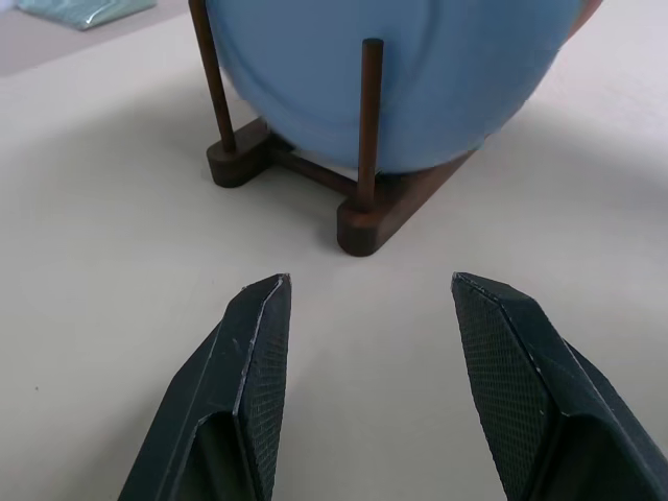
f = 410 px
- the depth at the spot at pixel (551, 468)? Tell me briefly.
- Along the camera's viewing axis, the spot at pixel (551, 468) is 0.062 m out.
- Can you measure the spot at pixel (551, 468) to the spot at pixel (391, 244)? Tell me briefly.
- Going straight from the spot at pixel (551, 468) to the spot at pixel (391, 244) covers 0.163 m.
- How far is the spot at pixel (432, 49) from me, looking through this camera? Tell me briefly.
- Looking through the camera, the spot at pixel (432, 49) is about 0.150 m away.
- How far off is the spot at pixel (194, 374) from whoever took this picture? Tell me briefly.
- In camera coordinates, the spot at pixel (194, 374) has a depth of 0.066 m.
